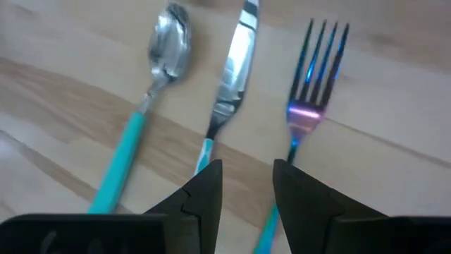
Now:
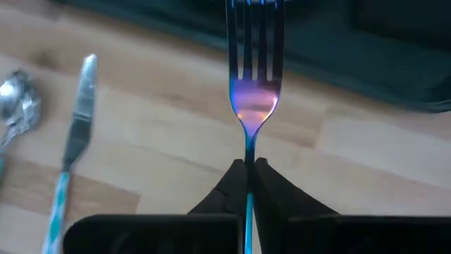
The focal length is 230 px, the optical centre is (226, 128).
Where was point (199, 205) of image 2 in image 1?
on the gripper
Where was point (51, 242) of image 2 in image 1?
hidden
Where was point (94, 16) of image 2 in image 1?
out of view
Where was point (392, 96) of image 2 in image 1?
out of view
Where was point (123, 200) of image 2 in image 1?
hidden
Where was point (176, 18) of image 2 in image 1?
out of view
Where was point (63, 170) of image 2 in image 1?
[207, 137]
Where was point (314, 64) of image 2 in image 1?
out of view
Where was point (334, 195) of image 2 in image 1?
out of view
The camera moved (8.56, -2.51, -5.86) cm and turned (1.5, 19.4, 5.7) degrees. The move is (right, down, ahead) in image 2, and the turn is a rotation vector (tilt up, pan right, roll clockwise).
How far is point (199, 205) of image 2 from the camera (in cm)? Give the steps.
Match in image 1: it moves with the camera, so can't triangulate
Depth ≈ 6.3 cm
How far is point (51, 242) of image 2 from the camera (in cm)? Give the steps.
Match in image 1: hidden, so can't triangulate
Depth ≈ 21.0 cm
